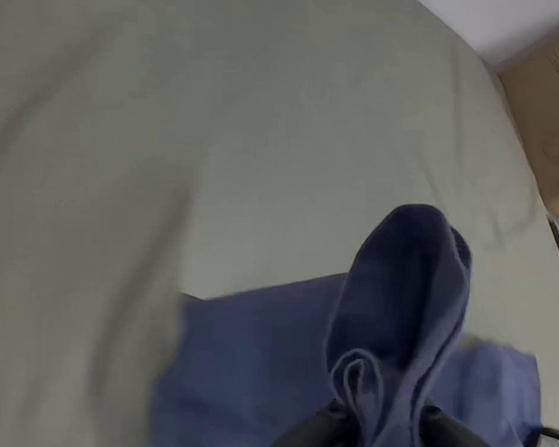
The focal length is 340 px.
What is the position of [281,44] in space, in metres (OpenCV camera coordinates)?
(-0.010, -0.230, 0.406)

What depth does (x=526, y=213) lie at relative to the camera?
0.57 metres

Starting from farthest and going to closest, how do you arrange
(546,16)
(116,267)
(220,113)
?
(546,16) > (220,113) > (116,267)

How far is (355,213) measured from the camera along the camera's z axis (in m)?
0.34

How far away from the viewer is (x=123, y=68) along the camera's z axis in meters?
0.29

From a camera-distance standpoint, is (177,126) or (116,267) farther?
(177,126)

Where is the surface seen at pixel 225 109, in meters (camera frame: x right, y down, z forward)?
(-0.057, -0.110, 0.324)

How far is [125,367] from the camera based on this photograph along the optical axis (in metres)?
0.20

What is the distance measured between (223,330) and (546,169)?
0.88m

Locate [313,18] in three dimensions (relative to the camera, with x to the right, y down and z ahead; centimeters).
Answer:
(3.2, -32.0, 47.3)

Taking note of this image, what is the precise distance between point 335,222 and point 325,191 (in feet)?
0.11

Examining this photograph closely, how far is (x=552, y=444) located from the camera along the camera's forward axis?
7.33 inches

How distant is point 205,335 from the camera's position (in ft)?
0.76

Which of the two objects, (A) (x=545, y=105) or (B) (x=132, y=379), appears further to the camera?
(A) (x=545, y=105)

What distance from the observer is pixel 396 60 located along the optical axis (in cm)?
54.4

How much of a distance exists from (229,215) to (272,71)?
0.20 m

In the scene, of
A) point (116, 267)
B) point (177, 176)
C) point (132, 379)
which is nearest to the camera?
point (132, 379)

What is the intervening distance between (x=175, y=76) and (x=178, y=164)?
10.3 centimetres

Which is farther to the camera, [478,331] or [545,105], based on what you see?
[545,105]

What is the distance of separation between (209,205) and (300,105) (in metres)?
0.17

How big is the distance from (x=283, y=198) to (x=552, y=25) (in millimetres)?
1135

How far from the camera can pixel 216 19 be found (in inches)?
14.69

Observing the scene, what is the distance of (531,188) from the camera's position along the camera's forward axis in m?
0.66
